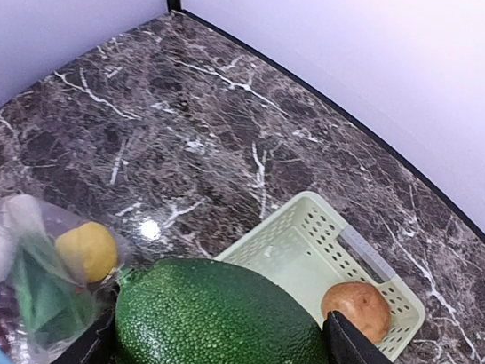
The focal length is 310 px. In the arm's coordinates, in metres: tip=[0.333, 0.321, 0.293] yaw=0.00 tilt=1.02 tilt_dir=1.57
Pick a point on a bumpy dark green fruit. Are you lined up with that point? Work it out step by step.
Bumpy dark green fruit: at (223, 316)
Going straight down, the gripper lands at: (224, 329)
Offset right in the picture ≈ 0.000 m
Offset up in the picture ≈ 0.002 m
Picture right, in the arm's axes = (cos(yaw), sin(yaw)) = (cos(0.00), sin(0.00)) = (1.000, 0.000)
Picture up, in the arm's axes = (-sin(yaw), cos(yaw)) = (0.000, 1.000)
Move = offset right × picture right + offset up × picture up = 0.000 × (1.000, 0.000) + 0.002 × (0.000, 1.000) = (0.000, 0.002) m
New position = tip + move = (0.333, 0.321) + (0.000, 0.002) = (0.333, 0.323) m
Distance to move = √(0.000² + 0.002²) = 0.002 m
Lined up (within 0.02 m)? 0.002 < 0.02, so yes
